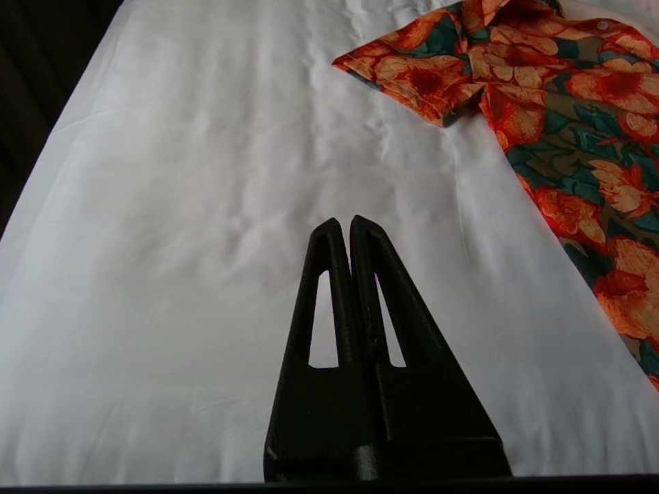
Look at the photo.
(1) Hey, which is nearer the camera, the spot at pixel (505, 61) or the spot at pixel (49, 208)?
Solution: the spot at pixel (49, 208)
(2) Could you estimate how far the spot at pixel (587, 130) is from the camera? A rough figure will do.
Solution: 456 mm
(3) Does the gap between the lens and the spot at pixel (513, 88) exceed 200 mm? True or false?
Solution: true
